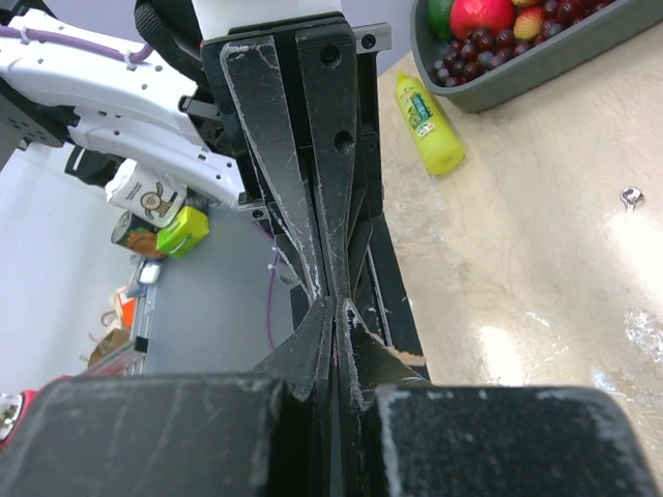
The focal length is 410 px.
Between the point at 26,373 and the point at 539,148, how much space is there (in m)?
2.485

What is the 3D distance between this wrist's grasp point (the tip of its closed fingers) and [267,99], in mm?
83

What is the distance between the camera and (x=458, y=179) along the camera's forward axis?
1.595 ft

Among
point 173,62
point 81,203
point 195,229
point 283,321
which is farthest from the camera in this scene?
point 81,203

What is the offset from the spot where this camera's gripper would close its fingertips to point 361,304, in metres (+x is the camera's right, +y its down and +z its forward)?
(0.027, 0.043, 0.345)

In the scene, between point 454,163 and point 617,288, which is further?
point 454,163

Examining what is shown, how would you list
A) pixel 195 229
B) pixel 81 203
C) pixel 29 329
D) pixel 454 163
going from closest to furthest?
pixel 454 163 → pixel 195 229 → pixel 29 329 → pixel 81 203

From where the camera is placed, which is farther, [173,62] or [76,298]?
[76,298]

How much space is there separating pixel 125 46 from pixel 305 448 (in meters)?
0.372

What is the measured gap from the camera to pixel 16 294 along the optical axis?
2.106 meters

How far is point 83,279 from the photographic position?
2390 millimetres

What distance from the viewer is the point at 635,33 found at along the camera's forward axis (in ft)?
1.342

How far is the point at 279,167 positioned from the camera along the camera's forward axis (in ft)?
0.536

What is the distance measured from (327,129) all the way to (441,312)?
1.022ft

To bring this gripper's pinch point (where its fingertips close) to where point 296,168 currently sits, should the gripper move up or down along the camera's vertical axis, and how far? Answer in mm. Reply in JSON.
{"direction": "up", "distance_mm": 53}

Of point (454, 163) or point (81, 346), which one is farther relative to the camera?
point (81, 346)

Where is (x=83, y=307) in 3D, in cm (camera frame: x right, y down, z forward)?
(-148.4, 30.3, 233.7)

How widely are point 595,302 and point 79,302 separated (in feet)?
8.643

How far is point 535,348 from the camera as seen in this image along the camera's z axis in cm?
35.8

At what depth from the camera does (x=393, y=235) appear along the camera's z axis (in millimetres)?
516

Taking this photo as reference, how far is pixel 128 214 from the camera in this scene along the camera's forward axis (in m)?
0.820

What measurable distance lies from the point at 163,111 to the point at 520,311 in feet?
1.160

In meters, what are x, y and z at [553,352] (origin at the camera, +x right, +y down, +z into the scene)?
(0.184, 0.084, 0.347)

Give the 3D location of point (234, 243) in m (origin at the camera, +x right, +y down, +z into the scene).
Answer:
(-0.189, -0.020, 0.735)

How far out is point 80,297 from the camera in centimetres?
233.9

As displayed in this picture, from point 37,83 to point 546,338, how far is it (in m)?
0.486

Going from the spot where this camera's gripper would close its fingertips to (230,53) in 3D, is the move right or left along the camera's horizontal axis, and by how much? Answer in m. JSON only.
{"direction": "left", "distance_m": 0.039}
